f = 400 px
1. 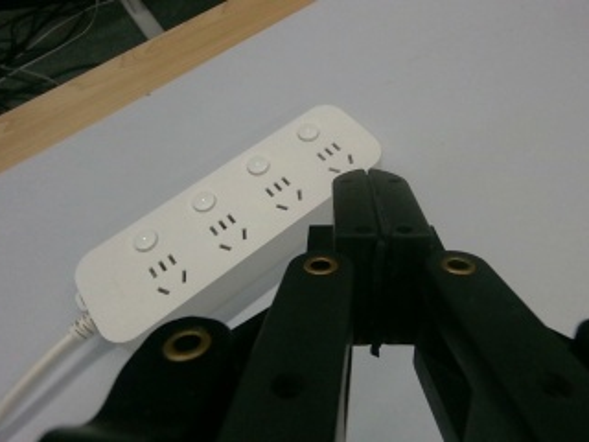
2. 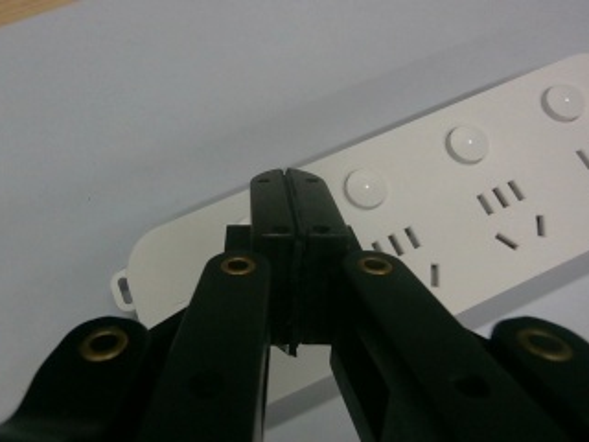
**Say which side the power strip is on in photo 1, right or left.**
left

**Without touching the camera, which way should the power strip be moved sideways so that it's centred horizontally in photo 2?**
left

